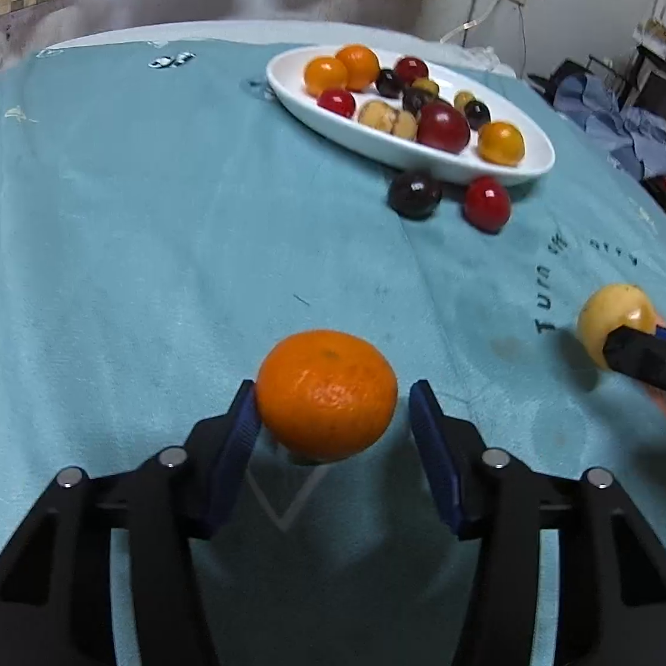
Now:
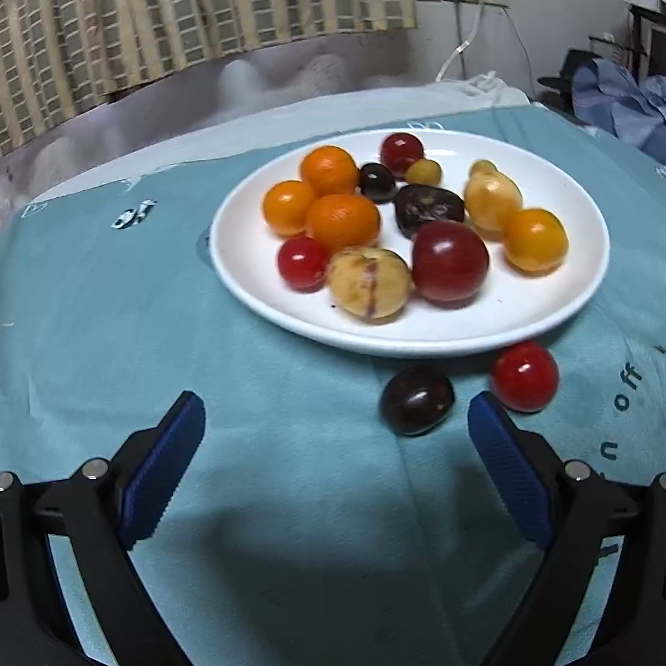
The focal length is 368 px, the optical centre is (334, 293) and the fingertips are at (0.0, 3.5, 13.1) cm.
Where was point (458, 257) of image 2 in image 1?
[451, 126]
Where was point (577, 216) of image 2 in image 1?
[533, 141]
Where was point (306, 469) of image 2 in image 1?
[331, 218]
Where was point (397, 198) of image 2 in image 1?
[406, 93]
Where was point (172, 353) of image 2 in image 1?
[218, 143]
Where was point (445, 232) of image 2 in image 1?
[444, 110]
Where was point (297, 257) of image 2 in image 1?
[336, 99]
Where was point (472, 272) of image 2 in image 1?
[458, 139]
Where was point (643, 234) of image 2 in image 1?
[581, 177]
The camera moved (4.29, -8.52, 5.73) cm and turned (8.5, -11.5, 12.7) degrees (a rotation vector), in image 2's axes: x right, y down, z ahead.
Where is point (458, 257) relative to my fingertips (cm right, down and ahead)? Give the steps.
Same point in image 1: (451, 126)
Lens distortion: too large to triangulate
Depth by eye ≈ 16.4 cm
Right of the camera ≈ 5.8 cm
Down from the camera ≈ -1.7 cm
From the fingertips = (right, down, depth) - fingertips = (5.8, -1.7, 16.4) - (0.0, 3.5, 13.1) = (5.8, -5.2, 3.3) cm
Is that point where the fingertips would close? no
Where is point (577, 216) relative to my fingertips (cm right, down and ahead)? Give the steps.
Same point in image 1: (533, 141)
Lens distortion: too large to triangulate
Depth by eye ≈ 20.4 cm
Right of the camera ≈ 16.3 cm
Down from the camera ≈ -5.2 cm
From the fingertips = (right, down, depth) - fingertips = (16.3, -5.2, 20.4) - (0.0, 3.5, 13.1) = (16.3, -8.7, 7.3) cm
Is that point where the fingertips would close? no
